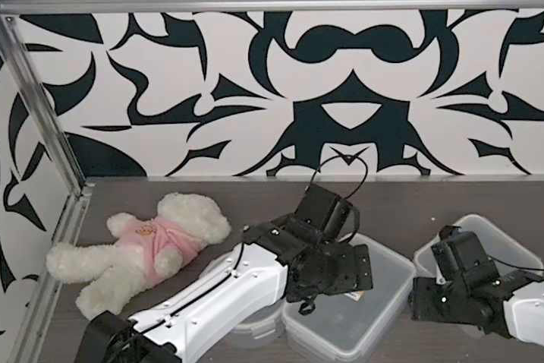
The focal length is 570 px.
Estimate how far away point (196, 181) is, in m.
1.227
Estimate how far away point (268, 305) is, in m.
0.634
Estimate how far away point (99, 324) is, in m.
0.501
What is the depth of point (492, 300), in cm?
67.7
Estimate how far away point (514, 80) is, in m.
1.103
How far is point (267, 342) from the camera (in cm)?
96.2
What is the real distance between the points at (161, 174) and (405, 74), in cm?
56.9
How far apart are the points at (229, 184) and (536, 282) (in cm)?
74.1
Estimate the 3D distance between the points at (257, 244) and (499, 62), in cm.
67.6
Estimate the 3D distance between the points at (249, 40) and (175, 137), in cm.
27.4
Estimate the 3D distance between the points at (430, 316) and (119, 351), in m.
0.474
